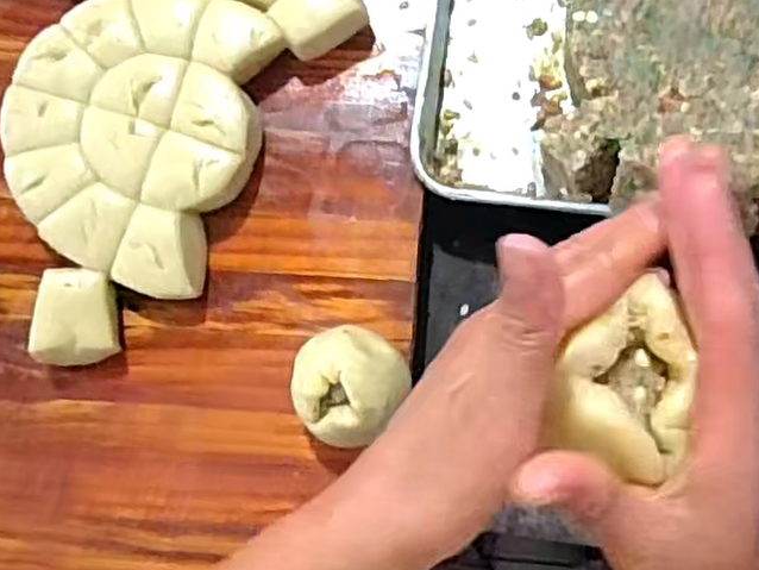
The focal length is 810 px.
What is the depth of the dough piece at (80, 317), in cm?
54.4
